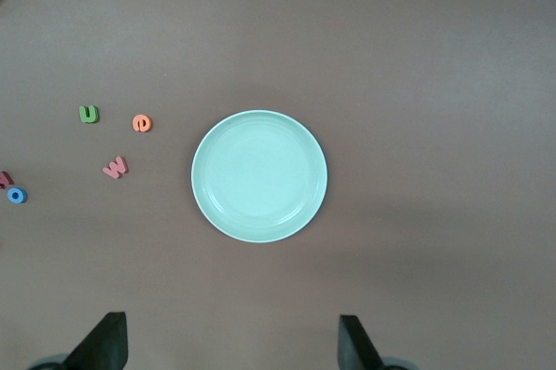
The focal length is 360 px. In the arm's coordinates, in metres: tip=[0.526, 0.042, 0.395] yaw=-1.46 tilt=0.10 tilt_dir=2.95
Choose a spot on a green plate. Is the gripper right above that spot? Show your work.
Green plate: pixel (259, 176)
Spot straight below the gripper: (257, 176)
Offset right in the image ≈ 0.004 m
Offset up in the image ≈ 0.000 m
Image right, in the arm's axes = (cos(yaw), sin(yaw)) = (cos(-1.46), sin(-1.46)) = (0.111, -0.994)
Image up, in the arm's axes = (-sin(yaw), cos(yaw)) = (0.994, 0.111)
Move = offset right · image right + offset up · image up = 0.004 · (0.111, -0.994) + 0.000 · (0.994, 0.111) = (0.000, -0.004) m
Target = tip + move = (0.526, 0.042) + (0.000, -0.004) = (0.526, 0.038) m
Distance to move = √(0.000² + (-0.004)²) = 0.004 m
Lined up (within 0.02 m)? 0.004 < 0.02, so yes
